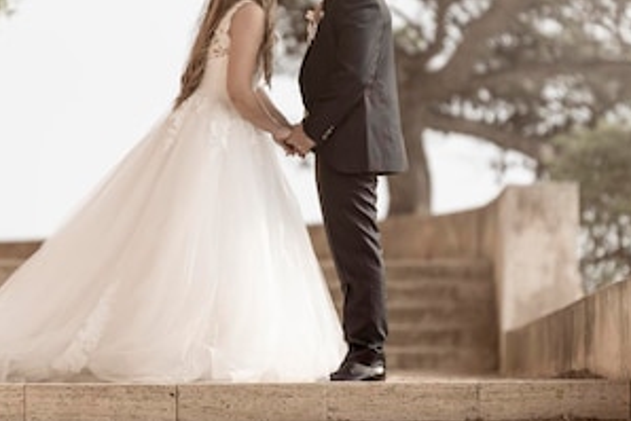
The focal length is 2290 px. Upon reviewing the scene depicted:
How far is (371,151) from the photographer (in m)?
9.60

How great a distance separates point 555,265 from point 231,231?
18.0ft

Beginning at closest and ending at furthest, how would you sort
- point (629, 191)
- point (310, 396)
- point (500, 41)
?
point (310, 396) < point (629, 191) < point (500, 41)

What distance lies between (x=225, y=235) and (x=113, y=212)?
0.56 meters

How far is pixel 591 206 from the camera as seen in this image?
2262 centimetres

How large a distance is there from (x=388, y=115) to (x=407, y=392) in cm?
131

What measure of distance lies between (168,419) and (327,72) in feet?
5.64

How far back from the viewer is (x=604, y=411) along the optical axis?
905cm

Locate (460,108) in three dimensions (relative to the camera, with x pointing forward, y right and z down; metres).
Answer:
(26.47, 1.68, -1.18)

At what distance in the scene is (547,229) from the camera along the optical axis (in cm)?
1503

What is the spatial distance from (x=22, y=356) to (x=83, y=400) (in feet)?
2.26

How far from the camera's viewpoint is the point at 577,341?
34.4 feet

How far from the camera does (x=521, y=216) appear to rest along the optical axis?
49.4ft

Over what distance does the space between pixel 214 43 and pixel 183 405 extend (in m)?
1.86

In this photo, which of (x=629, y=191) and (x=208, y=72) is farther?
(x=629, y=191)

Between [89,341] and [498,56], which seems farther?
[498,56]

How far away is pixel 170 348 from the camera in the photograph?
9451mm

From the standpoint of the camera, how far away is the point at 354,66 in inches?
379

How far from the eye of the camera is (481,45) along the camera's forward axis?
26.1 meters

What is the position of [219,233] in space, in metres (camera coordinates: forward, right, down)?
(9.86, -0.42, 0.10)

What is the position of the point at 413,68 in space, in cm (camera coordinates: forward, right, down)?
(2624, 113, -163)

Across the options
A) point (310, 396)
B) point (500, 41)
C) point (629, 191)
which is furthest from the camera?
point (500, 41)

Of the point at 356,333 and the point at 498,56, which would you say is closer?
the point at 356,333
